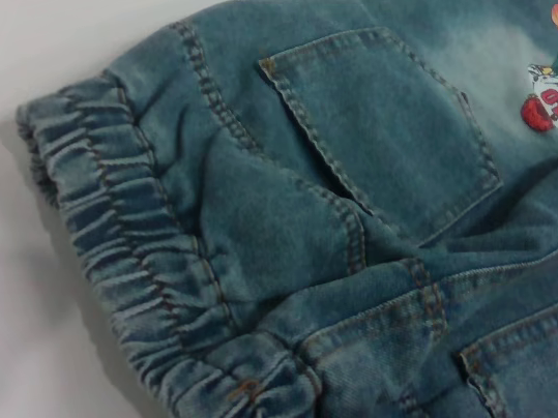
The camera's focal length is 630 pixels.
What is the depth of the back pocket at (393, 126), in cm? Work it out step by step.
True size ≈ 12.6 cm
Edge pixels: (327, 36), (459, 217)
Size in the image = √((459 − 327)² + (217 − 36)²) = 224 px
Depth = focal length × true size ÷ size in the image = 630 × 12.6 ÷ 224 = 35.4 cm
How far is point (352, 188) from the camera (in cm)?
31.8
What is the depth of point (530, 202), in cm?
34.6
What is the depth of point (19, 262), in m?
0.240
